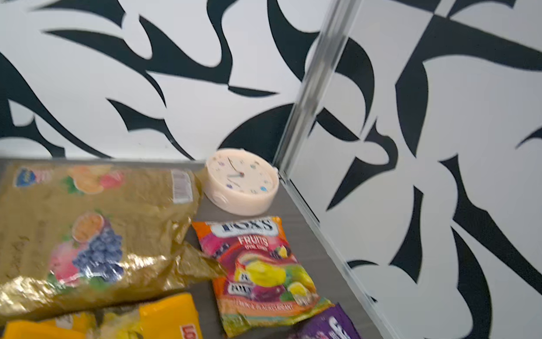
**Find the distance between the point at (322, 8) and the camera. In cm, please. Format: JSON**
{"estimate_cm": 52.2}

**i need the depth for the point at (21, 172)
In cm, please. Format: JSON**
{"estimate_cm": 29.0}

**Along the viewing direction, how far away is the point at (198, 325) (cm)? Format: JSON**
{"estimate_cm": 22.2}

